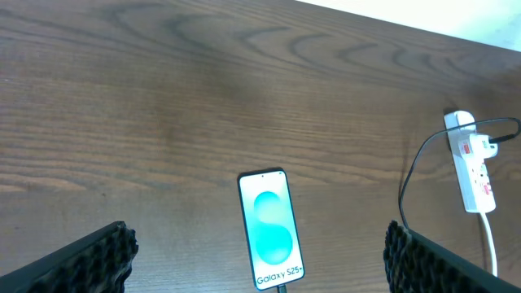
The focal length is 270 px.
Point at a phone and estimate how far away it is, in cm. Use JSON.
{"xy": [272, 235], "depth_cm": 37.4}
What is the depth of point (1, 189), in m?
0.294
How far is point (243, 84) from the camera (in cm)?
42.5
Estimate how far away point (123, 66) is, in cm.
36.9
